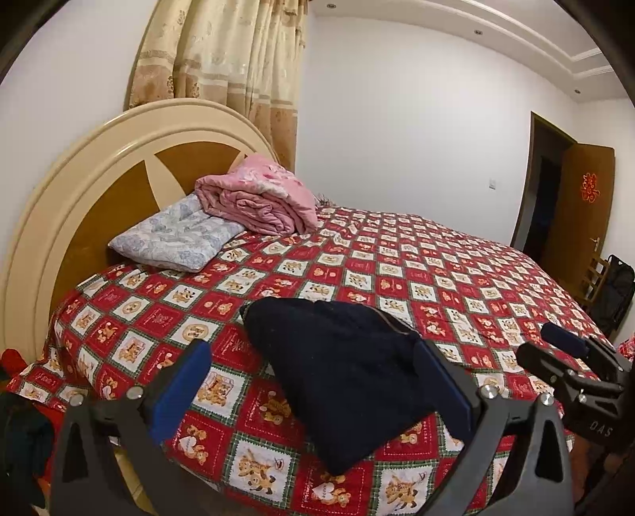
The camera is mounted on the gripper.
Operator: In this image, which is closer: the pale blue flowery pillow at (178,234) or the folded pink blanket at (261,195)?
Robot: the pale blue flowery pillow
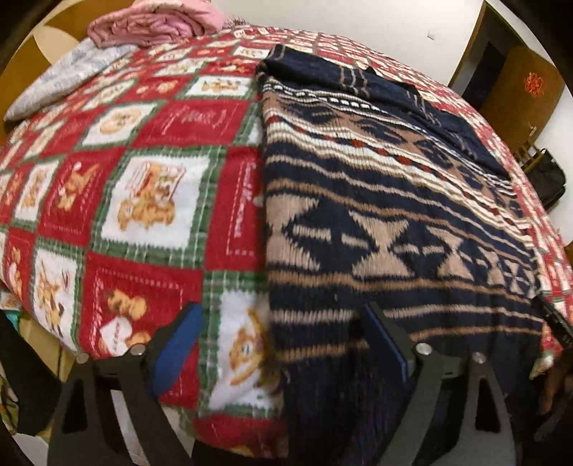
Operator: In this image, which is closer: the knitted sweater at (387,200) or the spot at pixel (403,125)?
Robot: the knitted sweater at (387,200)
